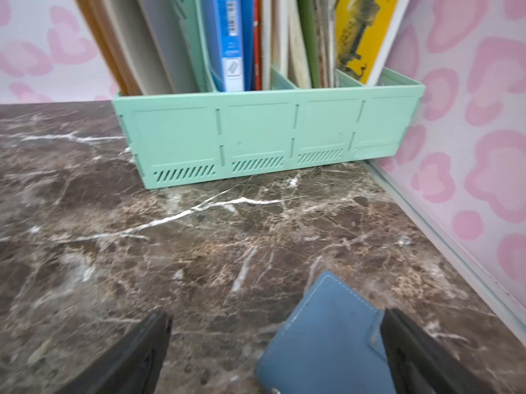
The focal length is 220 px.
Prompt: Could you tell me how far to the left or right the blue case near (328, 340) is from the fingers?
(A) left: 0.031 metres (B) right: 0.031 metres
Response: (B) right: 0.031 metres

Prompt: How much further along its pointing direction must the tool tip go to reach the level of the blue case near (328, 340)?
Response: 0.016 metres.

